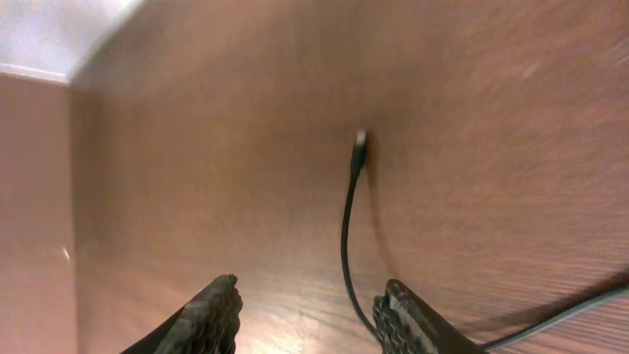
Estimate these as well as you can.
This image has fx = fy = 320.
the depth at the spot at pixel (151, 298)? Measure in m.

0.468

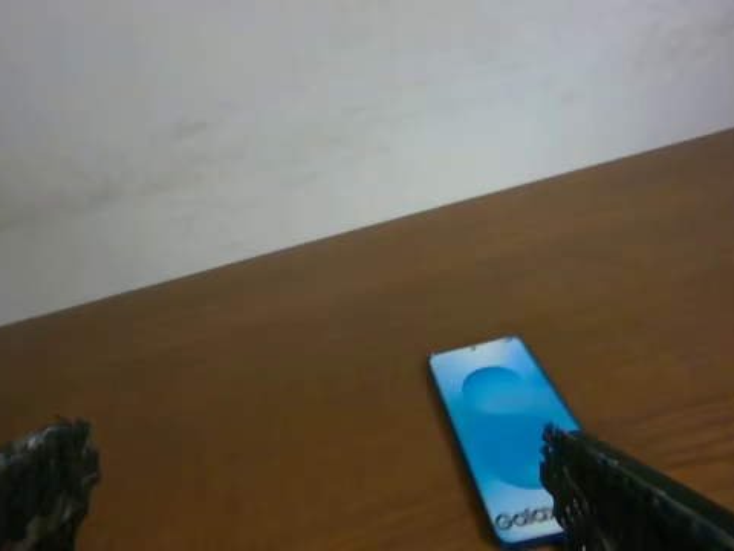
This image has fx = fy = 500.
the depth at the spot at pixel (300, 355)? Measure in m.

0.447

